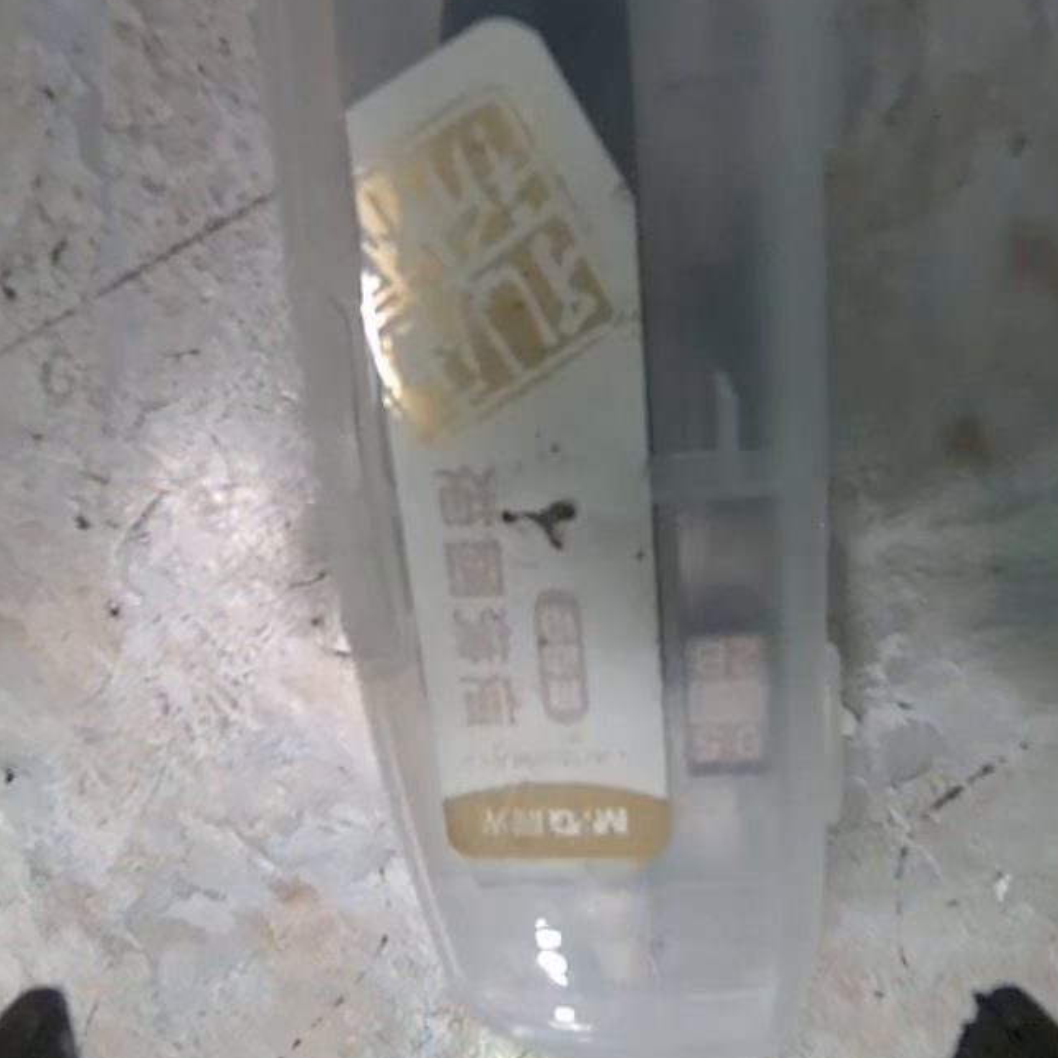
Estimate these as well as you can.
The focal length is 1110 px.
What would you say the width of the white label at [496, 201] is (mm)? A rough figure will do.
I'd put it at 22 mm.
Need the white label at [496, 201]'s length. [mm] A rough figure will do.
My estimate is 73 mm.
Along the viewing direction, how far away is the white label at [496, 201] (mm)? A rough figure will do.
It's 91 mm away.
